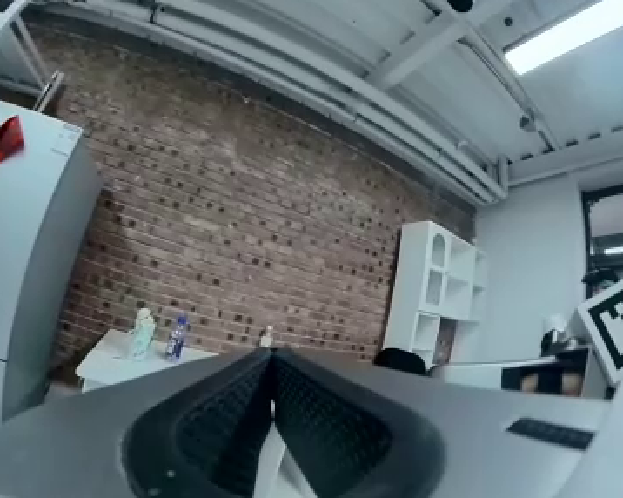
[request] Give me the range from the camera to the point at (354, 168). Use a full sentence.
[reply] From the lens, the point at (354, 168) is about 201.0cm away.
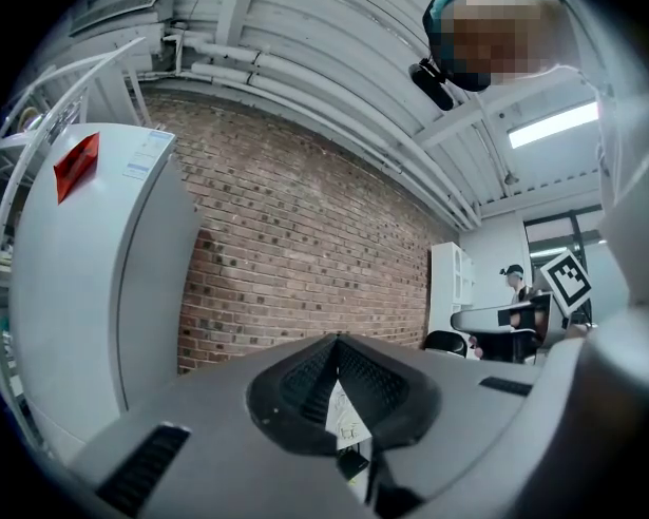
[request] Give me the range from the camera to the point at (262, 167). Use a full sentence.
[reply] From the lens, the point at (262, 167) is about 93.0cm away.
